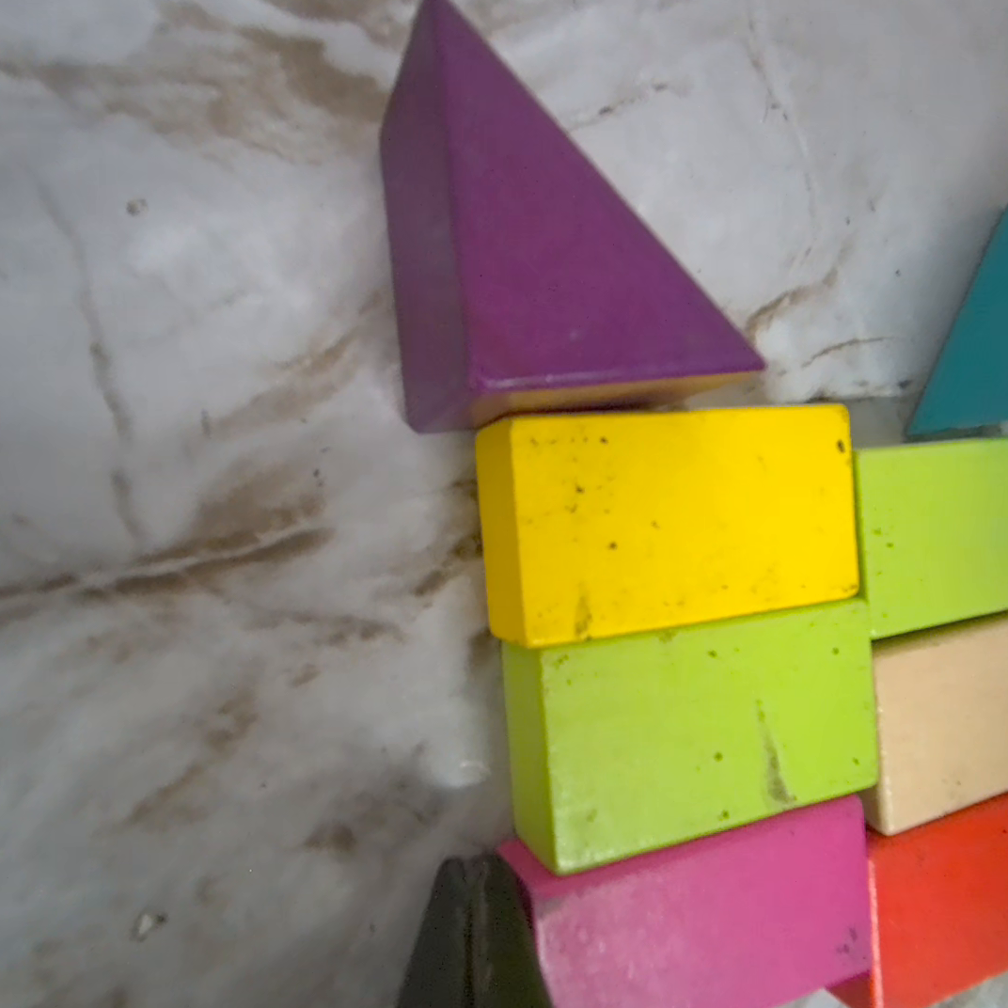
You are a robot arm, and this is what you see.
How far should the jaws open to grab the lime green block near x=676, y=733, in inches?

1.1 in

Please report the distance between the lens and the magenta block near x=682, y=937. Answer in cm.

9.3 cm

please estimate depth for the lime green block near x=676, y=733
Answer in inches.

3.6 in

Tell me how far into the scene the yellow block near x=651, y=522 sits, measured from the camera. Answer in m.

0.091 m

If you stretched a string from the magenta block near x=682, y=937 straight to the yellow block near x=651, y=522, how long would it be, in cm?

5.7 cm

